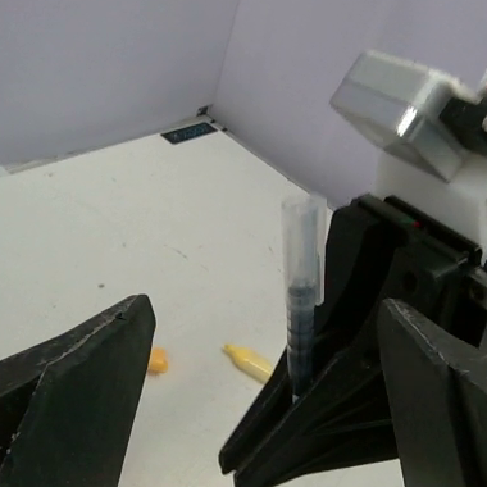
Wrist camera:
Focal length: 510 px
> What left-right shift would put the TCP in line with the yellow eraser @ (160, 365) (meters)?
left 0.115
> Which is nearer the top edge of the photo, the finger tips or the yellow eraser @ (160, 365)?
the finger tips
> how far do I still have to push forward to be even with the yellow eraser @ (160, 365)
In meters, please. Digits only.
0.145
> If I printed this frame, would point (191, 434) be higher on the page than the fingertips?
no
